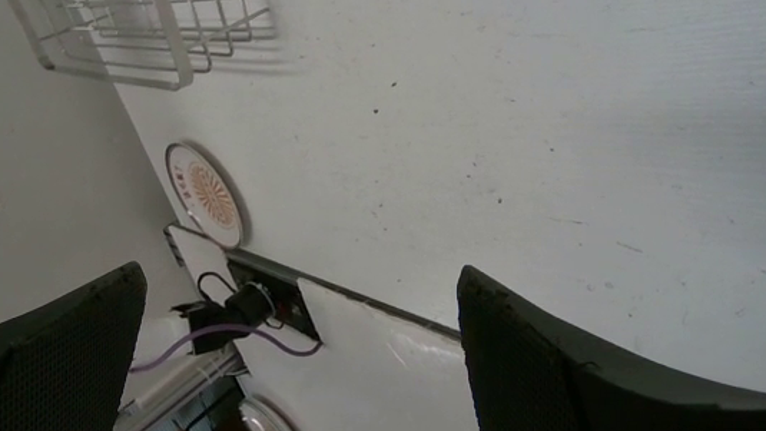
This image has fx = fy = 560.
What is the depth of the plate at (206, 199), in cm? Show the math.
Real span ~ 17.8 cm
Edge pixels: (173, 143), (236, 247)
Span in pixels = sqrt((236 - 173)**2 + (247 - 143)**2) = 122 px
Distance from the camera = focal length * real span / span in pixels = 560 * 17.8 / 122 = 81.7 cm
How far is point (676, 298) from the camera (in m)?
0.363
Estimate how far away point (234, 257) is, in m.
0.909
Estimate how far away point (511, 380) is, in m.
0.105
